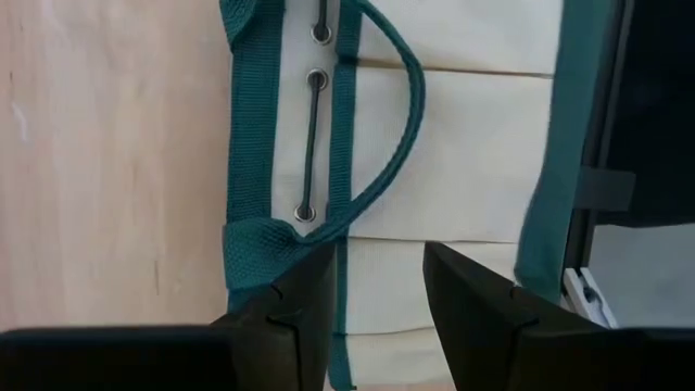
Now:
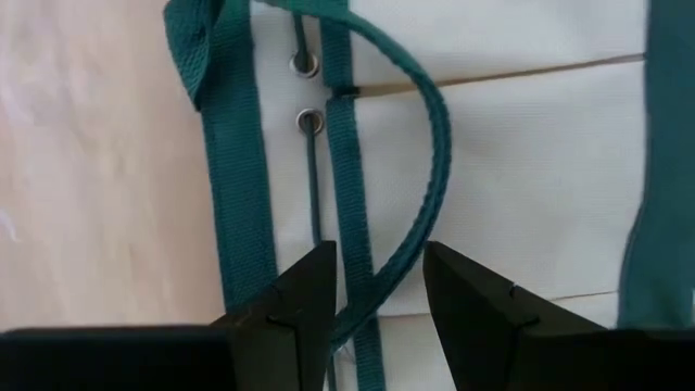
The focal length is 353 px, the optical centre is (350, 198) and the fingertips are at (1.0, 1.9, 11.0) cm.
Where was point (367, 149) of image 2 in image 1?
[360, 108]
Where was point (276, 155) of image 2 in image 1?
[286, 101]
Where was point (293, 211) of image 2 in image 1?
[292, 148]
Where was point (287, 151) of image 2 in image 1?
[295, 99]
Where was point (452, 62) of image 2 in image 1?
[434, 54]
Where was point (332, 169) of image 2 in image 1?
[331, 119]
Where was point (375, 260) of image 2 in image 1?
[352, 191]
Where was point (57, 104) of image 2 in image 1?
[92, 24]
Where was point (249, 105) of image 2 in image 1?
[272, 57]
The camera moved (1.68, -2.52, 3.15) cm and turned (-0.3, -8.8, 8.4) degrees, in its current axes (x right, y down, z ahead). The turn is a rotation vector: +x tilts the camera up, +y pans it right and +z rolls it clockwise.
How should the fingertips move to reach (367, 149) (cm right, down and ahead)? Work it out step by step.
In image 1: (360, 108)
Lens distortion: small
With the camera's turn undone = (360, 108) rotated by (0.3, 8.8, -8.4) degrees = (401, 100)
Parallax in y = 100 − 149 = -49 px
Pixels from centre = 100 − 198 = -98 px
Depth = (focal length × move down − pixels from centre × move ahead) ÷ parallax = (353 × (-2.52) − (-98) × 3.15) ÷ (-49) = (-889.56 − (-308.7)) ÷ (-49) = -580.86 ÷ (-49) = 11.9 cm
Right of the camera = (x − centre x) × depth ÷ focal length = (367 − 350) × 11.9 ÷ 353 = 0.6 cm
Down from the camera = (y − centre y) × depth ÷ focal length = (149 − 198) × 11.9 ÷ 353 = -1.7 cm
From the fingertips = (right, down, depth) − fingertips = (0.6, -1.7, 11.9) − (1.0, 1.9, 11.0) = (-0.4, -3.6, 0.9) cm
If I closed now, would that point be between the fingertips? no
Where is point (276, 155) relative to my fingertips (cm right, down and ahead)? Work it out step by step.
In image 1: (286, 101)
Lens distortion: small
With the camera's turn undone = (286, 101) rotated by (0.3, 8.8, -8.4) degrees = (327, 107)
Parallax in x = 327 − 276 = 51 px
Pixels from centre = 327 − 350 = -23 px
Depth = (focal length × move right − pixels from centre × move ahead) ÷ parallax = (353 × 1.68 − (-23) × 3.15) ÷ 51 = (593.04 − (-72.45)) ÷ 51 = 665.49 ÷ 51 = 13.0 cm
Right of the camera = (x − centre x) × depth ÷ focal length = (276 − 350) × 13.0 ÷ 353 = -2.7 cm
Down from the camera = (y − centre y) × depth ÷ focal length = (155 − 198) × 13.0 ÷ 353 = -1.6 cm
From the fingertips = (right, down, depth) − fingertips = (-2.7, -1.6, 13.0) − (1.0, 1.9, 11.0) = (-3.7, -3.5, 2.0) cm
If I closed now, would that point be between the fingertips? no
